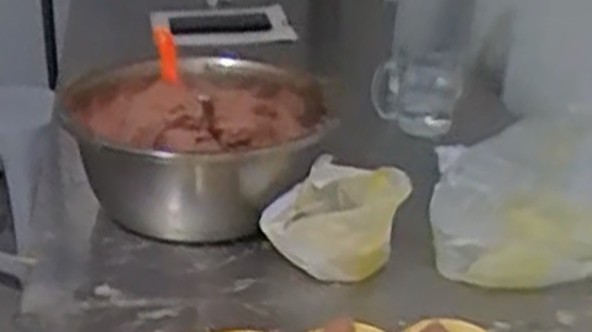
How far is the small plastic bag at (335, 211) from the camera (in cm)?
94.2
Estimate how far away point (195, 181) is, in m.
1.023
